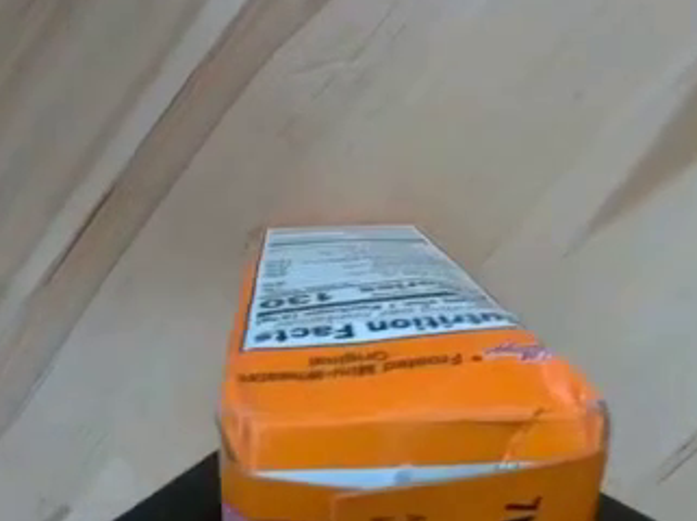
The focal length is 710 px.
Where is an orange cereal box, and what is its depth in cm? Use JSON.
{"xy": [402, 506], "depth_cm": 7.2}
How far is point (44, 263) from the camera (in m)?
0.18
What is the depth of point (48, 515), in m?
0.21
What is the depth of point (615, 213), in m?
0.20
